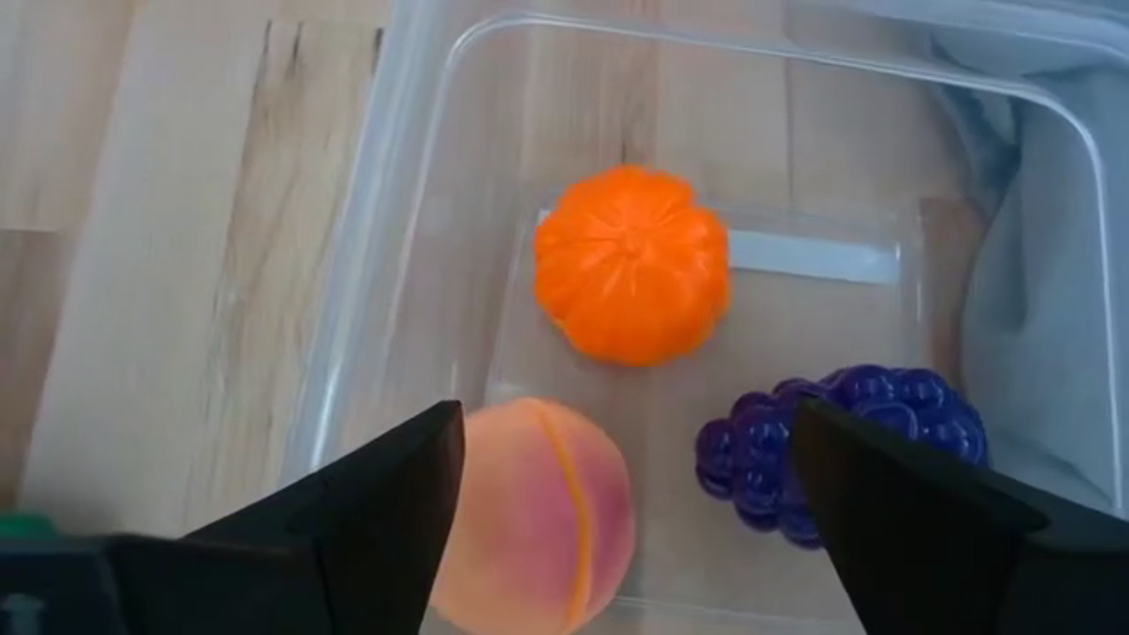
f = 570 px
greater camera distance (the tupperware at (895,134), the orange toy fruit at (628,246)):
The tupperware.
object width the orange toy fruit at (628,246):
4.7cm.
